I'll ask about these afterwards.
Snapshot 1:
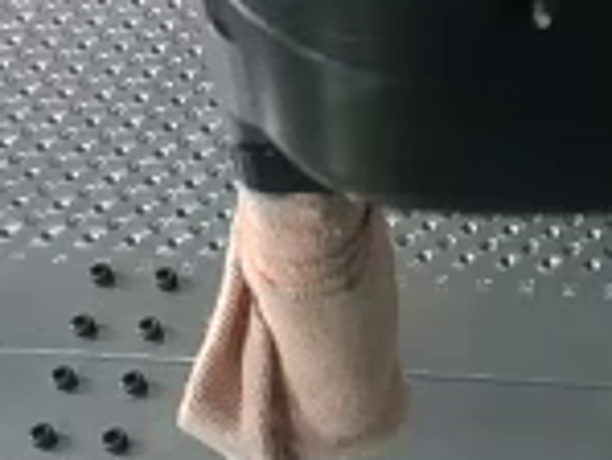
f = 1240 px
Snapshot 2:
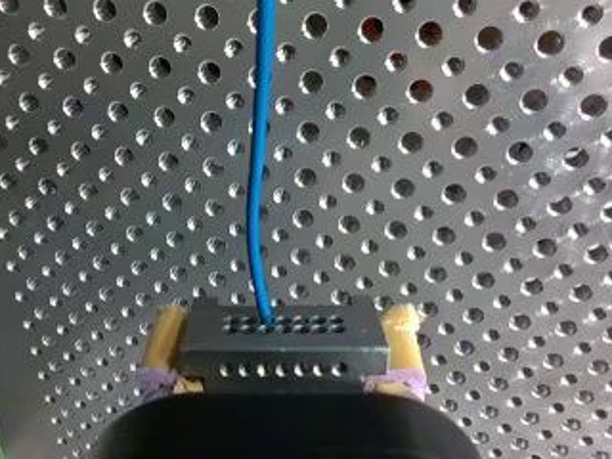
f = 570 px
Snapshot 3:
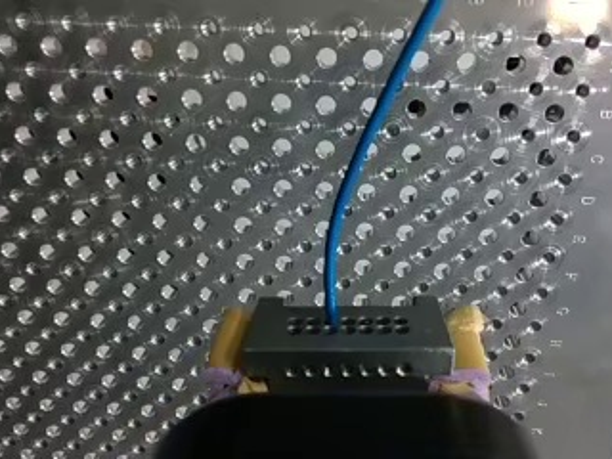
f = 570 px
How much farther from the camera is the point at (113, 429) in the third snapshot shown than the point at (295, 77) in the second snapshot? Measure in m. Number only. 0.127
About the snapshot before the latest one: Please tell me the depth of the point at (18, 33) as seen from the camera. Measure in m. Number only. 0.226
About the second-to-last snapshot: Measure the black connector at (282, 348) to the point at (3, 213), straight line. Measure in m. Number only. 0.218
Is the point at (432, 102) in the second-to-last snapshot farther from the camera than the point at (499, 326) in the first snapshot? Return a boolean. false
